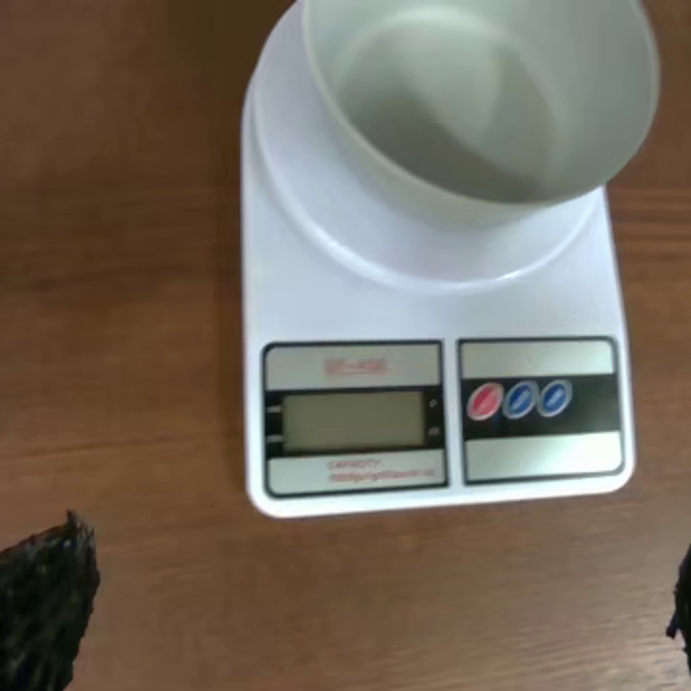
As a shutter curtain closes across the frame starting from the left, which is hidden last, the blue MODE button near (557, 394) or the display?
the blue MODE button
Counting pixel columns from the left edge, does the blue MODE button near (557, 394) sit in a higher-numbered column than the display?
yes
